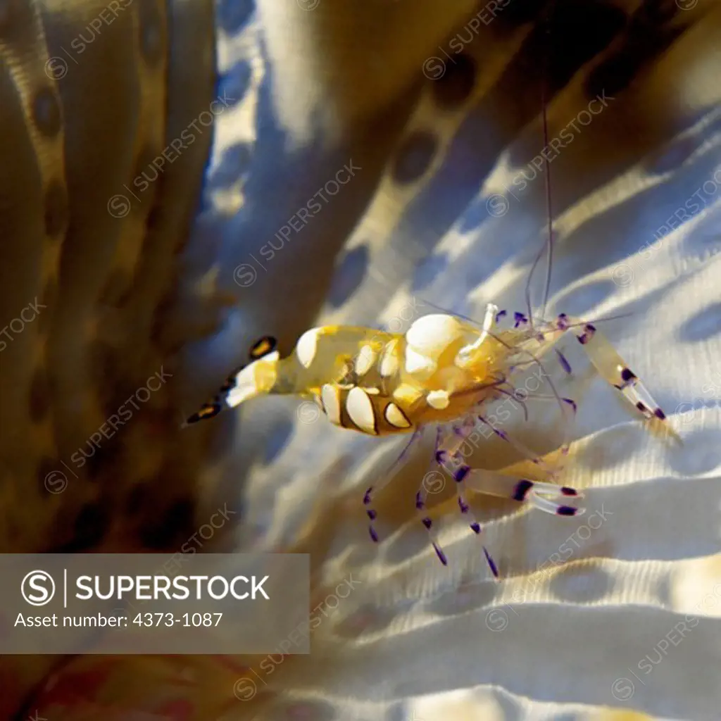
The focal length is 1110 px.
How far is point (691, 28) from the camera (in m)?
0.056
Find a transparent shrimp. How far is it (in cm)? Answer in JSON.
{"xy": [442, 388], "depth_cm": 5.7}
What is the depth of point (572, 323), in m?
0.056
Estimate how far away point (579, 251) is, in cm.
5.8
